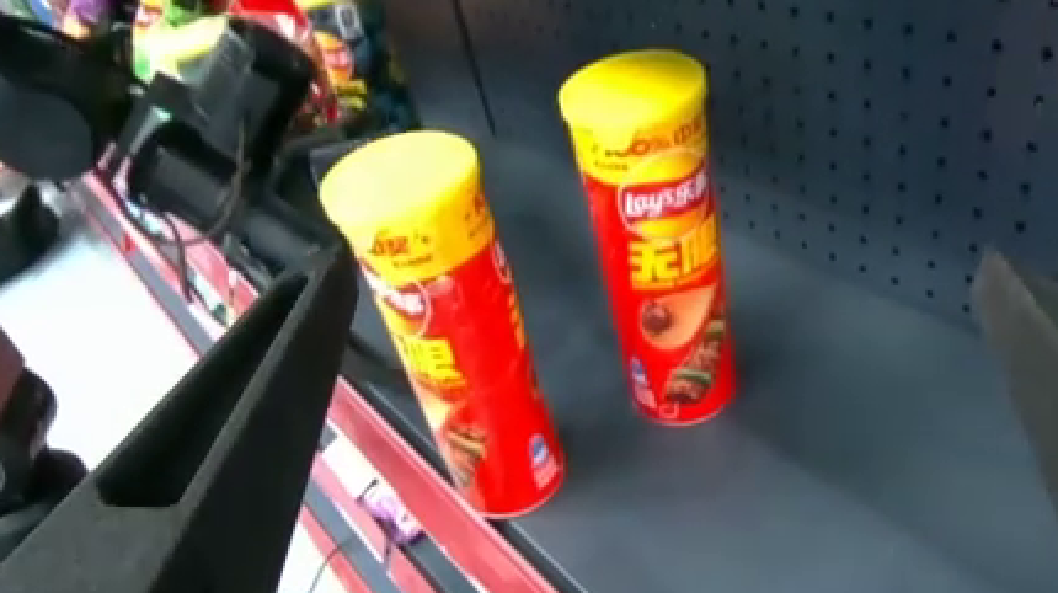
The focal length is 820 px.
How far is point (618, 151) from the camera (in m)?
0.360
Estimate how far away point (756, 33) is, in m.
0.527
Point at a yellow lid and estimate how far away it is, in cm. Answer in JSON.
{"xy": [402, 202], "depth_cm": 31.9}
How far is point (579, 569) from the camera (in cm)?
41.7
